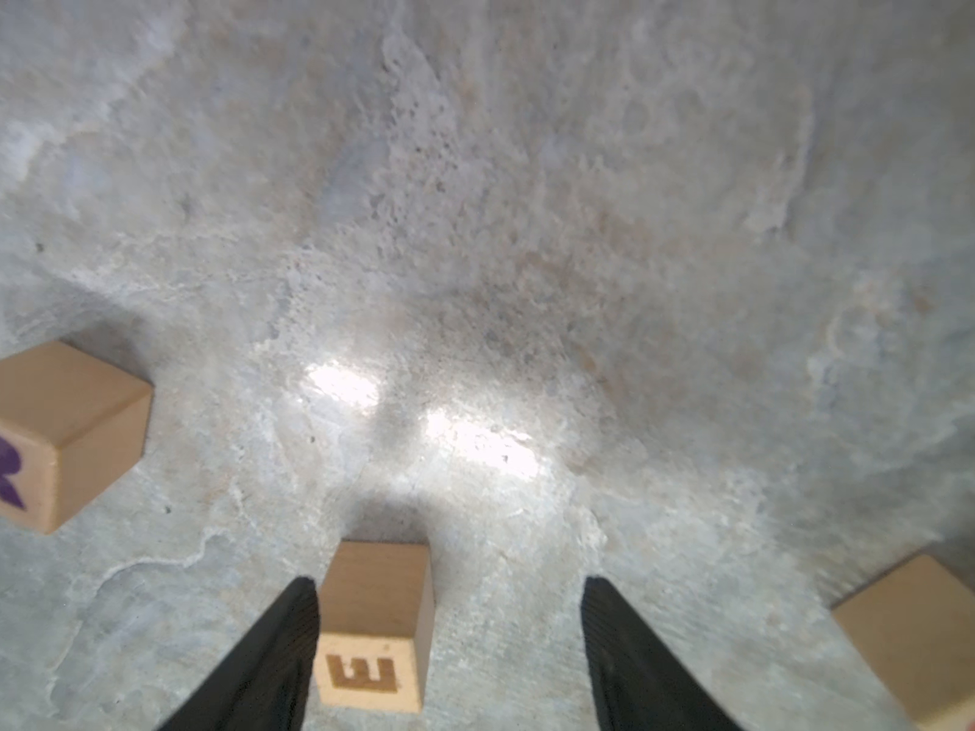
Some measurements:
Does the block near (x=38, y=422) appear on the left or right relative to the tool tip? The answer is left.
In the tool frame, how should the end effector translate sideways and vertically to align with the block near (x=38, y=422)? Move 3.8 in left and 1.4 in up.
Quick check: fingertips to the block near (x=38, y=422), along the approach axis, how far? Roughly 0.6 in.
